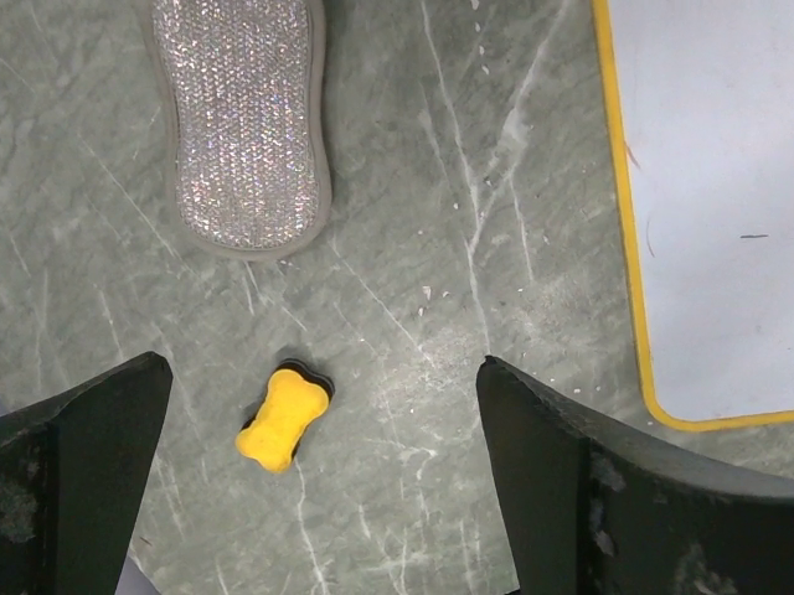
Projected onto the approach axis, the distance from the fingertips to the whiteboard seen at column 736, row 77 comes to 15 centimeters.
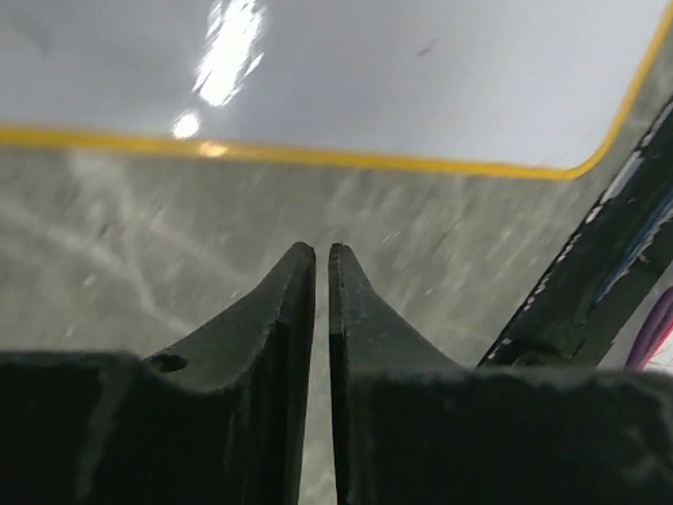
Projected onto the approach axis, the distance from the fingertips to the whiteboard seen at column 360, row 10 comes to 10 centimeters.
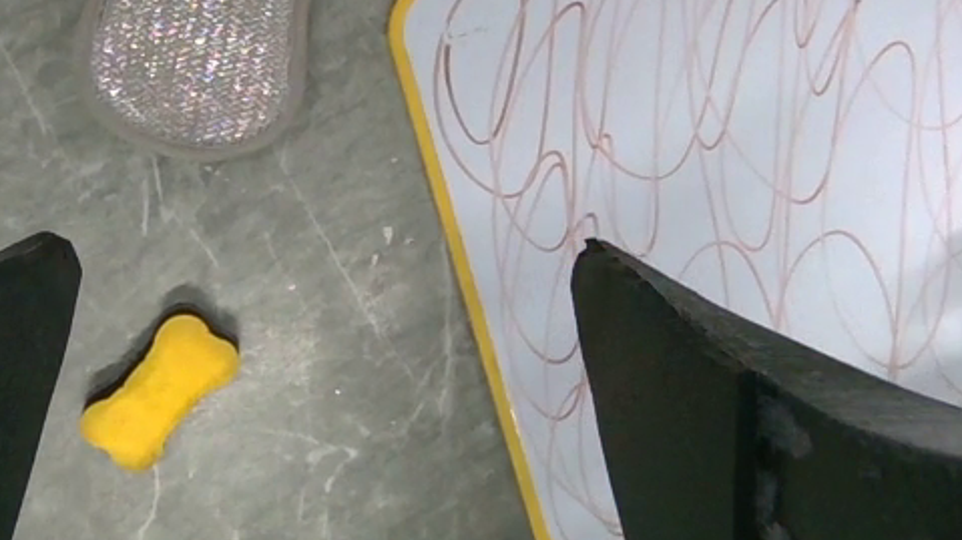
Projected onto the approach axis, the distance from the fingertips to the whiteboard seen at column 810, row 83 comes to 20 centimeters.
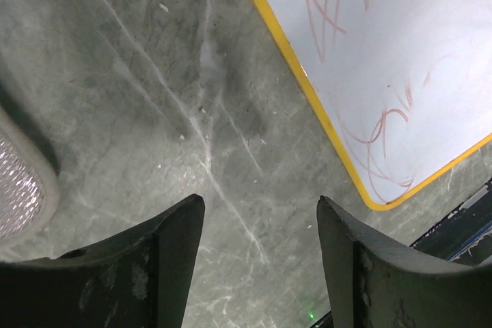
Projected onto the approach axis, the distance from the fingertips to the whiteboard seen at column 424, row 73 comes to 9 centimeters.
